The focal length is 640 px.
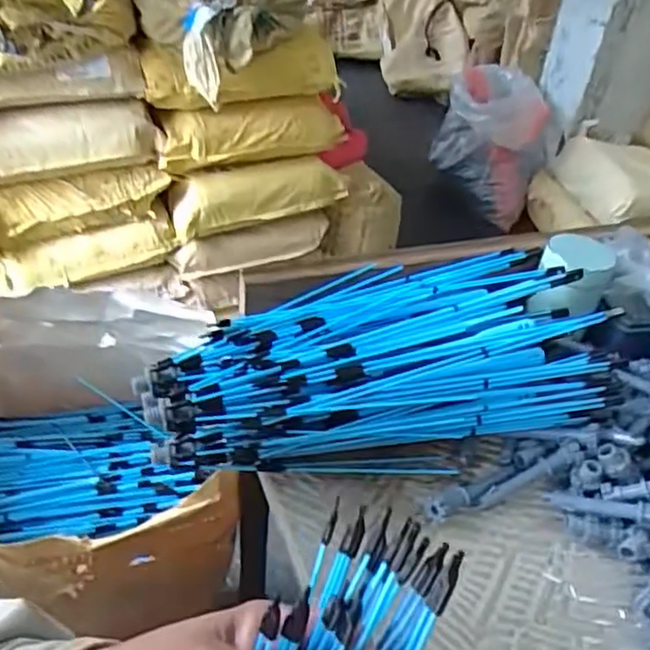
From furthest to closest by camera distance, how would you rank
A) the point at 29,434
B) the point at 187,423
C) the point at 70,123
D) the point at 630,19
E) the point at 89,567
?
the point at 630,19, the point at 70,123, the point at 29,434, the point at 89,567, the point at 187,423

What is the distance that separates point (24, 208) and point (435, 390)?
1.11 m

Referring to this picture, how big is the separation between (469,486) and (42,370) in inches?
21.91

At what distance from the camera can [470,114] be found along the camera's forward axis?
2.20 metres

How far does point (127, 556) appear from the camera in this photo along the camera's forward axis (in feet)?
1.90

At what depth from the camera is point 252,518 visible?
62.2 cm

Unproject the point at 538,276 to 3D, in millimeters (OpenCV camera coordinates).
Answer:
(180, -41, 540)

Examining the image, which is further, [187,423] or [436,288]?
[436,288]

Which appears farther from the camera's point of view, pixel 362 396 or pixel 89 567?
pixel 89 567

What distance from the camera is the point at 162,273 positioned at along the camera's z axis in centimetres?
148.0

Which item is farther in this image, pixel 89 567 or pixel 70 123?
pixel 70 123

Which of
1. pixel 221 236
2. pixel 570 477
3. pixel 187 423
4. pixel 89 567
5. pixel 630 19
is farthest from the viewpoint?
pixel 630 19

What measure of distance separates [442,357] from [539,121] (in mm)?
2012

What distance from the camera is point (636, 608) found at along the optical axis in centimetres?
43.3

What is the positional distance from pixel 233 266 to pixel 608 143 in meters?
1.48

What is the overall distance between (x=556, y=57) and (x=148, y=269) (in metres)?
1.73

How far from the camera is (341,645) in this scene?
0.24 meters

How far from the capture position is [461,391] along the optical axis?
1.588ft

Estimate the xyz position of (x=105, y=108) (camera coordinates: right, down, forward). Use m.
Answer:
(-0.441, -0.434, 1.285)

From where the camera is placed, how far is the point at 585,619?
433 mm

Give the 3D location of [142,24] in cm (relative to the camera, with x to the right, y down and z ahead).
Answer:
(-34.2, -56.6, 120.2)

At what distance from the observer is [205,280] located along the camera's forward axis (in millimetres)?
1509

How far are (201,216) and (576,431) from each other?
42.88 inches
